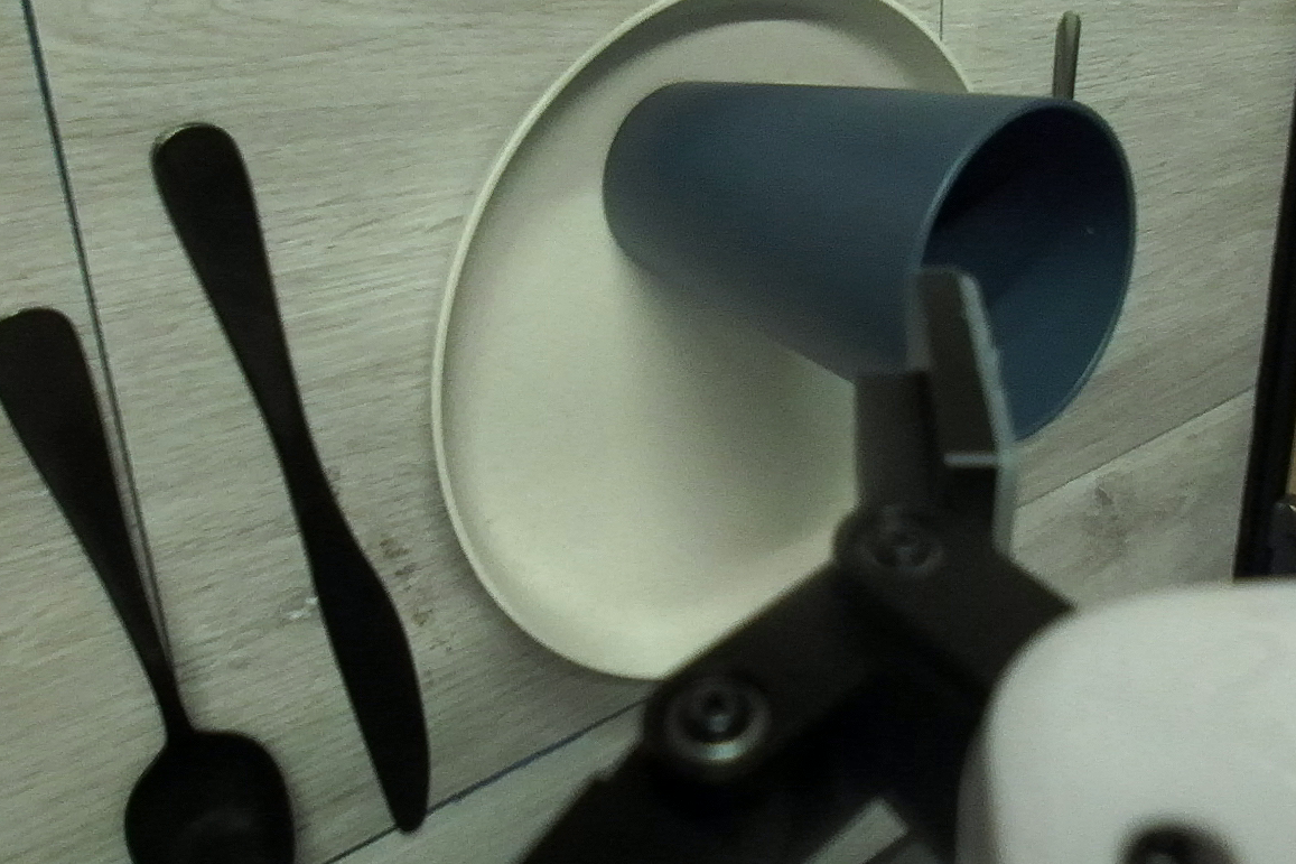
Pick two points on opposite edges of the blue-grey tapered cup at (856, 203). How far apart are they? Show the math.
True size ≈ 15.9 cm
Edges: (622, 123), (1122, 295)
Size in pixels = √((1122 - 622)² + (295 - 123)²) = 529 px
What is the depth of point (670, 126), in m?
0.363
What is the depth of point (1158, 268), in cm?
62.6
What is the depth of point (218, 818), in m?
0.338
